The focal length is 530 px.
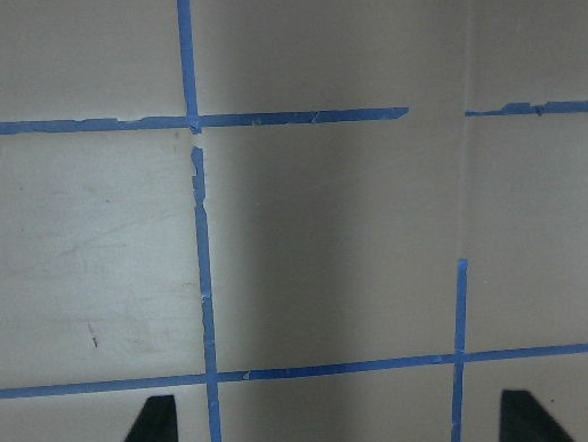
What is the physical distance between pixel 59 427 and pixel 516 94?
1.703 feet

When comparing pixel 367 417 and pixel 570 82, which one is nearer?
pixel 570 82

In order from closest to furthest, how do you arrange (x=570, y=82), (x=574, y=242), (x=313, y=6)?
(x=313, y=6) < (x=570, y=82) < (x=574, y=242)

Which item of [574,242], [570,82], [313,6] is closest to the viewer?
[313,6]

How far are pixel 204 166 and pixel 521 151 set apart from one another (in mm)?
285

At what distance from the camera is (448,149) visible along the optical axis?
47.4cm

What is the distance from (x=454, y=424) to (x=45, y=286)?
0.42 m

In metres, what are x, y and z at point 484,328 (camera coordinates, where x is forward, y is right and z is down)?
(0.519, 0.186, 0.105)

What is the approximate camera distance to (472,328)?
51.8cm

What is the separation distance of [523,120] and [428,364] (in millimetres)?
248

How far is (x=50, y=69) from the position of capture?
0.43 m

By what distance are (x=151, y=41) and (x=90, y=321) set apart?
0.25 meters

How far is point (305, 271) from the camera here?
1.600ft

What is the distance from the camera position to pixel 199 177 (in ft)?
1.50

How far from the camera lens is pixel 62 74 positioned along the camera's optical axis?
0.43 meters

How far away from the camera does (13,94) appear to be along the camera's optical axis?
0.43 m

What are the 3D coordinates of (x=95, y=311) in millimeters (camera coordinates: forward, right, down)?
(478, -179, 81)

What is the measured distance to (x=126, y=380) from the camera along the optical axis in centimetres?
49.6

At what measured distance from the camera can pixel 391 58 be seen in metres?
0.45

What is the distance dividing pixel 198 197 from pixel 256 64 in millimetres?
124

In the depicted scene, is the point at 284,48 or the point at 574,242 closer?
the point at 284,48

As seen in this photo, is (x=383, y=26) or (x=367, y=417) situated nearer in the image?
(x=383, y=26)

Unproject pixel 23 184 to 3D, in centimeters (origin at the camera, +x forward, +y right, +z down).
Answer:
(44.6, -22.8, -3.1)
